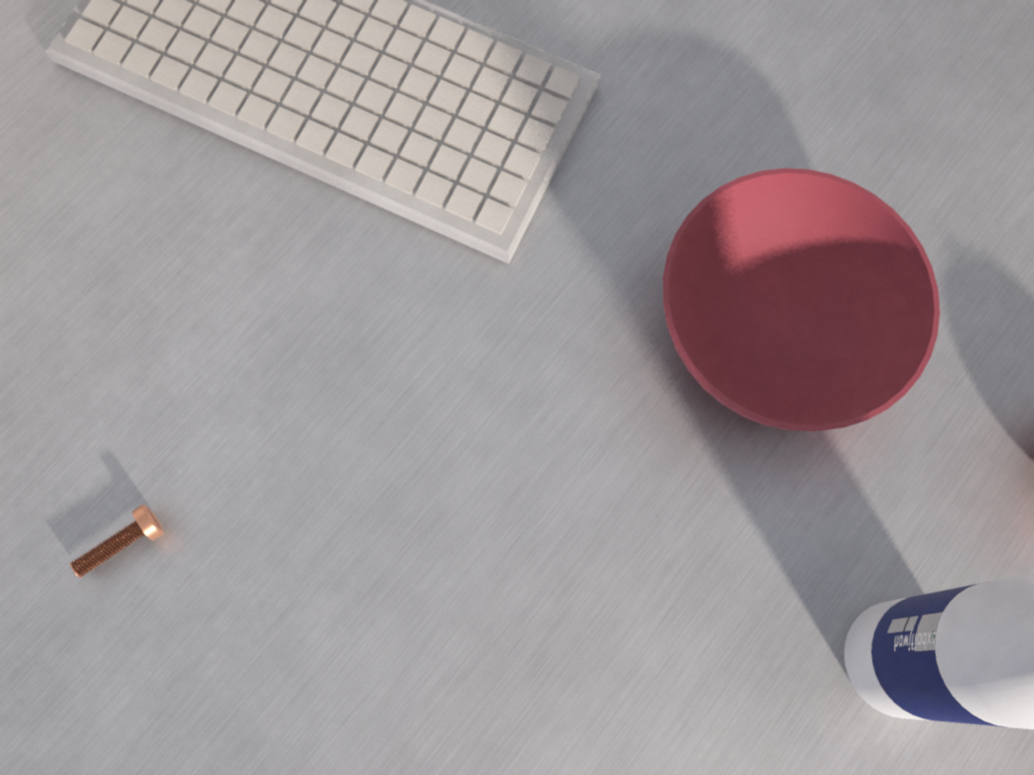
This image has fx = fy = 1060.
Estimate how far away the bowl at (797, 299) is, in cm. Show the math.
True size ≈ 14.6 cm
Endpoints: (663, 299), (938, 299)
Apparent size = 938 − 663 = 275 px
Distance = focal length × true size / apparent size = 1060 × 14.6 / 275 = 56.3 cm
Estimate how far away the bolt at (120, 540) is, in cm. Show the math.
True size ≈ 4.9 cm
Endpoints: (74, 571), (155, 517)
Apparent size = √((155 − 74)² + (571 − 517)²) = 97 px
Distance = focal length × true size / apparent size = 1060 × 4.9 / 97 = 53.5 cm
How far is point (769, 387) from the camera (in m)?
0.591
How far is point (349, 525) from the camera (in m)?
0.567
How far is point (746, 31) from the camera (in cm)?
65.8
